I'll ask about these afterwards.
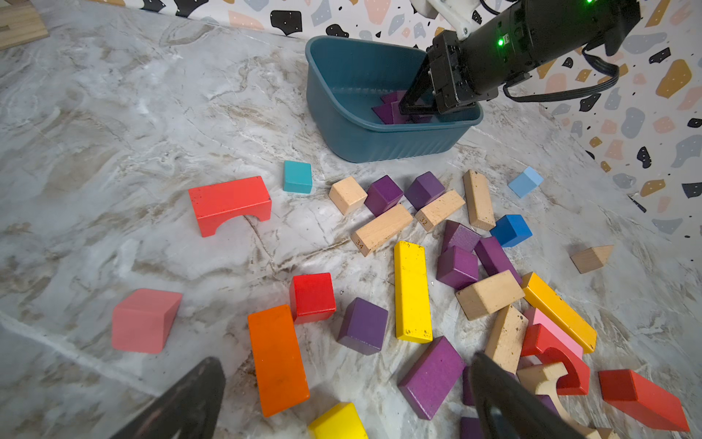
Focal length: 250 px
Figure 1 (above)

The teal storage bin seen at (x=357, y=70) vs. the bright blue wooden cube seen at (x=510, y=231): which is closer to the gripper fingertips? bright blue wooden cube
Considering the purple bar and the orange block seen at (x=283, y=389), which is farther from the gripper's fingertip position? purple bar
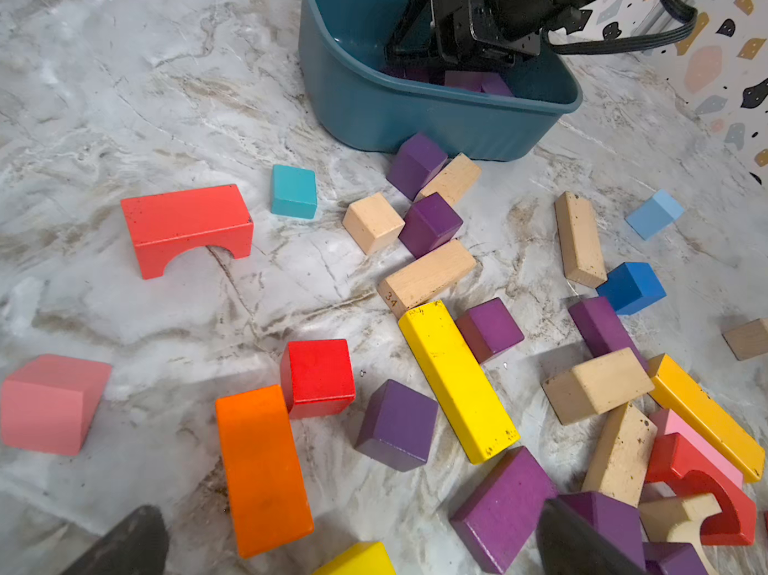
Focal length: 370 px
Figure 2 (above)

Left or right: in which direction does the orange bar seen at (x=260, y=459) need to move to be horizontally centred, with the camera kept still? right
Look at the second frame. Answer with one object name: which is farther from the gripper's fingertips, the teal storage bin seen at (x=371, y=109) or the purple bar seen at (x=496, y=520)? teal storage bin
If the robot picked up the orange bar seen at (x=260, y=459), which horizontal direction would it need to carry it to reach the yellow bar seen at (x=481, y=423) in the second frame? right
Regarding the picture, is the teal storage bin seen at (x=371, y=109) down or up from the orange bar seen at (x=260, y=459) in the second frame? up
